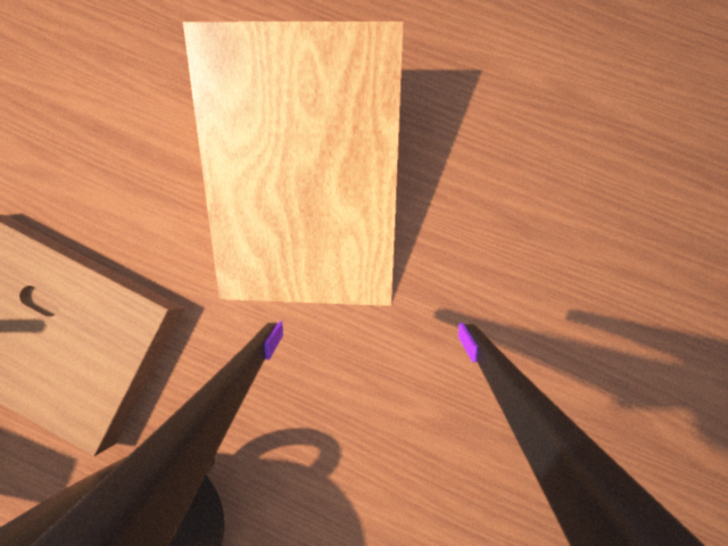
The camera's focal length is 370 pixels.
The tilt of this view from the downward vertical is 4 degrees.
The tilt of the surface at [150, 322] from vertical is 90 degrees.
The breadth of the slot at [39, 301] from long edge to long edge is 1.2 cm.
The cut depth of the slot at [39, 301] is 0.5 cm.
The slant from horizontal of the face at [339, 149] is 23 degrees.
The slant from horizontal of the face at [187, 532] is 87 degrees.
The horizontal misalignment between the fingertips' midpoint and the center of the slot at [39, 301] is 20.2 cm.
